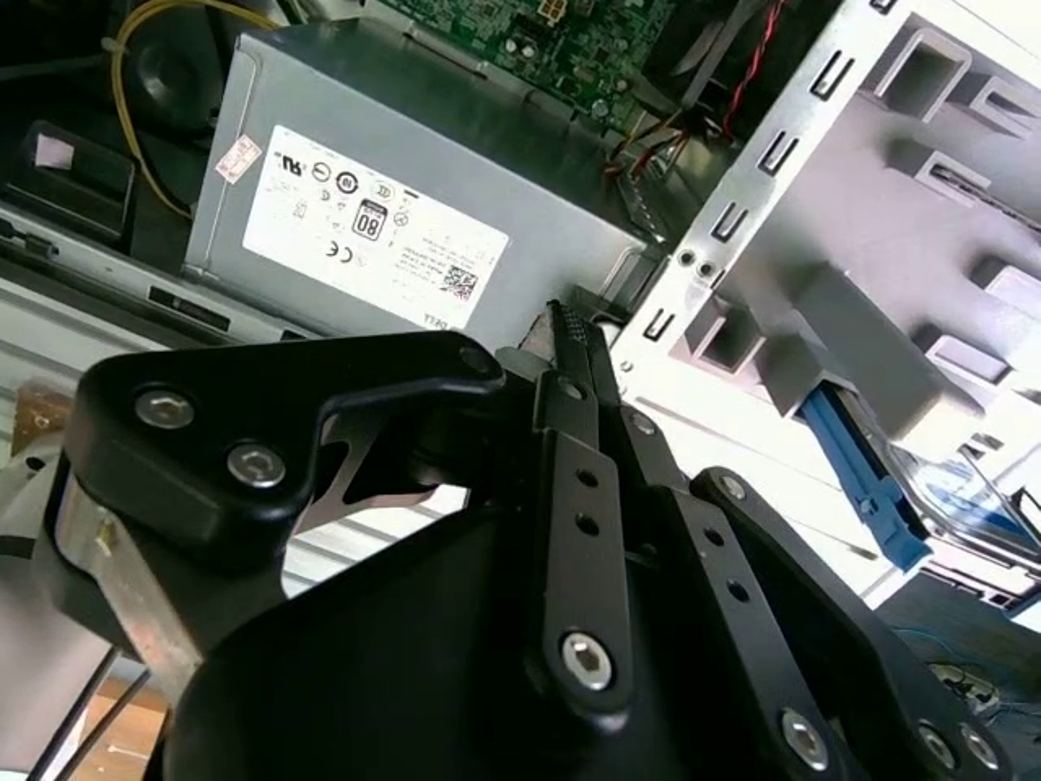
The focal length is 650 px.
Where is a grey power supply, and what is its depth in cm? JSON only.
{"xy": [387, 194], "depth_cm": 19.8}
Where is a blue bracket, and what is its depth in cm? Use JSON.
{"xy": [872, 495], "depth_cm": 29.3}
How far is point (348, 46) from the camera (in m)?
0.230
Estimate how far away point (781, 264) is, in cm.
36.2
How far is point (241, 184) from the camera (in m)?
0.198
